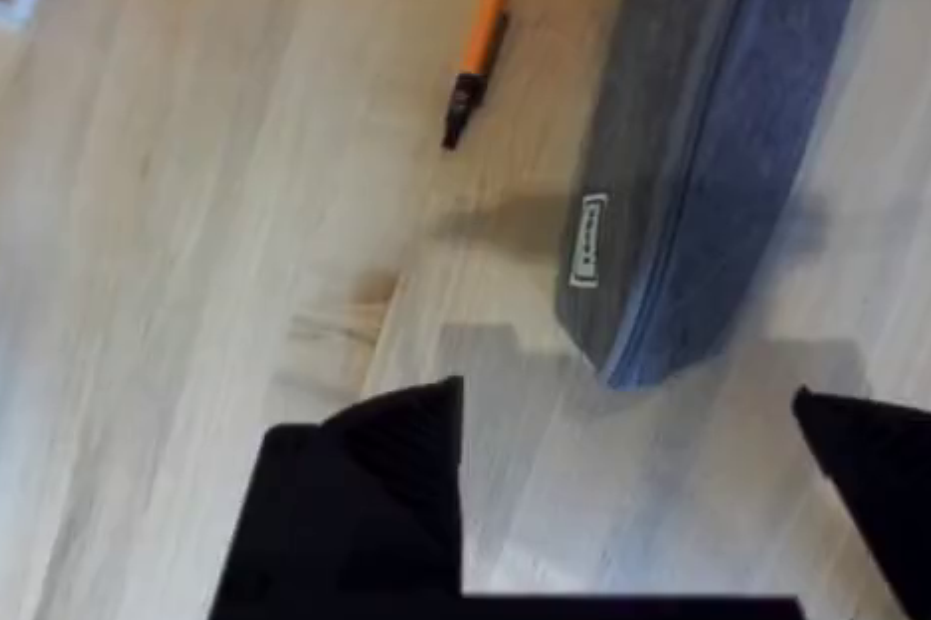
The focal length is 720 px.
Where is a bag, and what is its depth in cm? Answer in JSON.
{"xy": [711, 157], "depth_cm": 23.4}
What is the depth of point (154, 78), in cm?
36.1
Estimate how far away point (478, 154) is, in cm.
33.6
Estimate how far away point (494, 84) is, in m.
0.331
